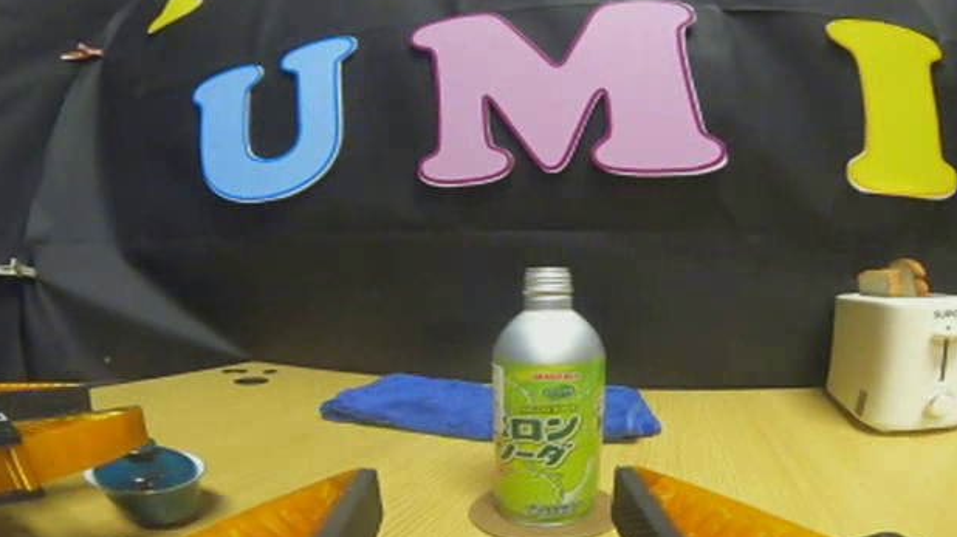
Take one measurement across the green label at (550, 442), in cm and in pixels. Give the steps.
Actual size: about 6.5 cm
Edge pixels: (494, 443), (600, 442)
Size in the image = sqrt((600 - 494)^2 + (443 - 442)^2) = 106 px
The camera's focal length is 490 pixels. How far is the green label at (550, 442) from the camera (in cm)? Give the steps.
Distance = focal length * actual size / size in the image = 490 * 6.5 / 106 = 30.0 cm
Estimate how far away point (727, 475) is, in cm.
33.9
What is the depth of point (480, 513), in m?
0.311
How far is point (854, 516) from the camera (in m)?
0.237
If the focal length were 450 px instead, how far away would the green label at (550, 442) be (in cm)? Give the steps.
Distance = focal length * actual size / size in the image = 450 * 6.5 / 106 = 27.6 cm
